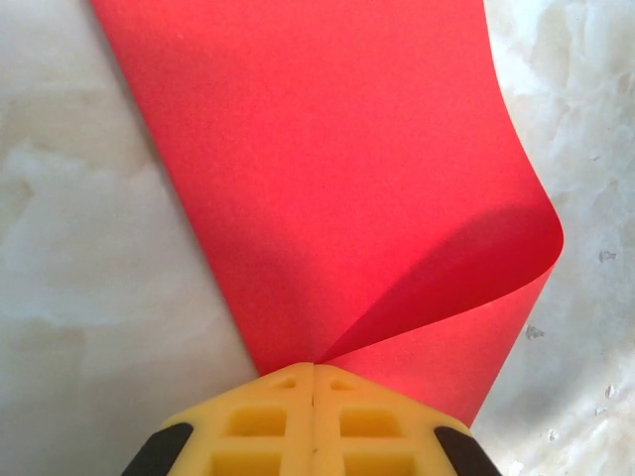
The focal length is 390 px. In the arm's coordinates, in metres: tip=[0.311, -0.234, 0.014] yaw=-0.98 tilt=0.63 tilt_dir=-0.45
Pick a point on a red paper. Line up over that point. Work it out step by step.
Red paper: at (373, 218)
Where the gripper would land: (308, 379)
Gap right in the picture ≈ 0.018 m
Gap up in the picture ≈ 0.039 m
Picture right, in the arm's axes = (cos(yaw), sin(yaw)) = (cos(-0.98), sin(-0.98)) = (0.557, -0.830)
Picture up, in the arm's axes = (-sin(yaw), cos(yaw)) = (0.830, 0.557)
Move = gap right × picture right + gap up × picture up = 0.018 × (0.557, -0.830) + 0.039 × (0.830, 0.557) = (0.042, 0.007) m
New position = tip + move = (0.311, -0.234) + (0.042, 0.007) = (0.353, -0.227) m
Distance to move = √(0.042² + 0.007²) = 0.043 m
Lined up before the move (within 0.02 m)? 0.043 ≥ 0.02, so no
